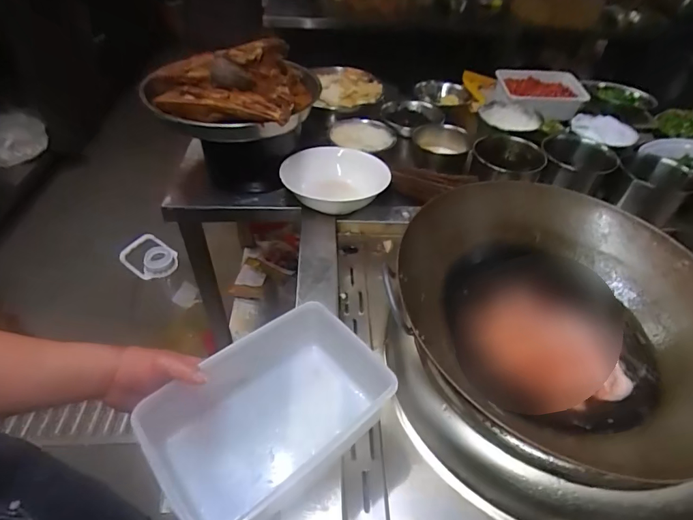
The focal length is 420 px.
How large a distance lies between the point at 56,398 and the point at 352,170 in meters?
0.66

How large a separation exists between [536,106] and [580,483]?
80.3 centimetres

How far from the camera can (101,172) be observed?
2047 millimetres

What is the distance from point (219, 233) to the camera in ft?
6.07

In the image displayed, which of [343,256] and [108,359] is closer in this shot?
[108,359]

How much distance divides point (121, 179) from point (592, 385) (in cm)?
214.0

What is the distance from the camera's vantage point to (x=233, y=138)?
78.5 cm

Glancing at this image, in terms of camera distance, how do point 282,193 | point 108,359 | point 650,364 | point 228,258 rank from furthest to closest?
point 228,258 → point 282,193 → point 650,364 → point 108,359

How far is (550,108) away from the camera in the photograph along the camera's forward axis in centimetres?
95.6

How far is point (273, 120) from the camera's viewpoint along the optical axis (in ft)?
2.43

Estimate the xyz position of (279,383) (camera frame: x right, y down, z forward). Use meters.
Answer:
(-0.088, 0.161, 0.552)

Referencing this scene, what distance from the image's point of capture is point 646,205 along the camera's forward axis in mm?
814

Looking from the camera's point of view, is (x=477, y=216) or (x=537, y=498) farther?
(x=477, y=216)

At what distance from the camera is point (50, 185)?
1.97 metres

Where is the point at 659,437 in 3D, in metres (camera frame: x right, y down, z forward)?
(0.358, 0.201, 0.465)

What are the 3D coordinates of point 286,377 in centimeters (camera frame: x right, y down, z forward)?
(-7.8, 15.4, 55.4)

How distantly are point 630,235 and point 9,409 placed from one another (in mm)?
850

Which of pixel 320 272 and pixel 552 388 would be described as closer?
pixel 552 388

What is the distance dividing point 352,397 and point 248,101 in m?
0.53

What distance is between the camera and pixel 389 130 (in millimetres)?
1082

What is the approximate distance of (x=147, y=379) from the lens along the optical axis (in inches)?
17.71

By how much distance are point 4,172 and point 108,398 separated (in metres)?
1.96

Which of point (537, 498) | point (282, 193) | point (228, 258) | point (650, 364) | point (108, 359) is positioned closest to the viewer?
point (108, 359)
